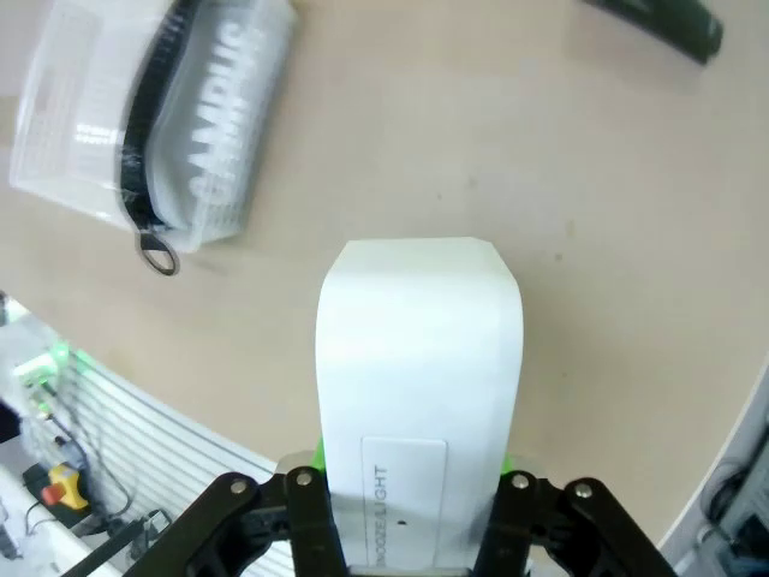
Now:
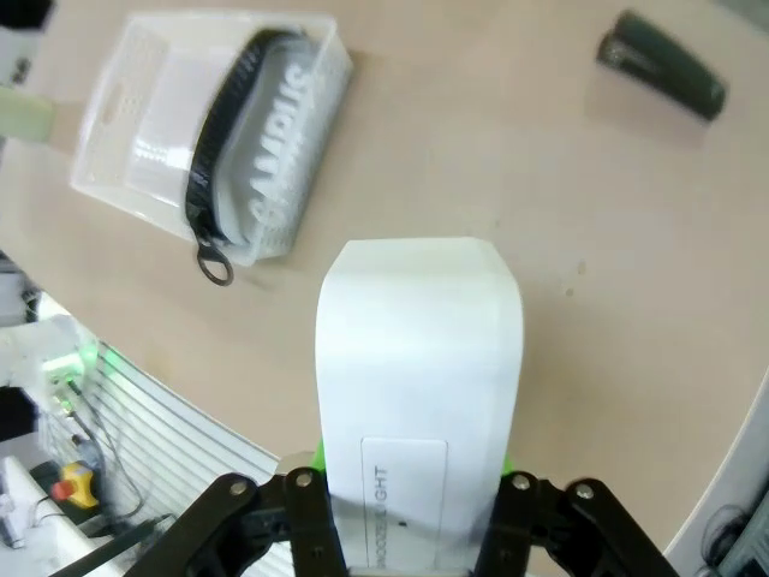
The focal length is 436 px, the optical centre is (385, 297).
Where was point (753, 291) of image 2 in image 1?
[759, 247]
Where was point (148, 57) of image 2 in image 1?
[82, 35]
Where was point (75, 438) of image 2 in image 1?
[57, 439]
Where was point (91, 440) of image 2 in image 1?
[73, 441]
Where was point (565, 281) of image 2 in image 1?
[552, 243]
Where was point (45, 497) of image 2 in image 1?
[35, 502]
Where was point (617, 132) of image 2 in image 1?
[602, 74]
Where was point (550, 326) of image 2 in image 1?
[539, 294]
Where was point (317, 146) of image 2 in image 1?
[263, 109]
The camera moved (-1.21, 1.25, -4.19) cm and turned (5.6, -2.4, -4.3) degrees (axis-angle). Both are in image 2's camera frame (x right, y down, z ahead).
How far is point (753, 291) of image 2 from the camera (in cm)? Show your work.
Match in image 1: (759, 247)
Lens distortion: too large to triangulate
Depth by eye ≈ 28.9 cm
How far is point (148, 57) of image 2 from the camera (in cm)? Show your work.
Match in image 1: (82, 35)
Lens distortion: too large to triangulate
Depth by eye ≈ 41.4 cm
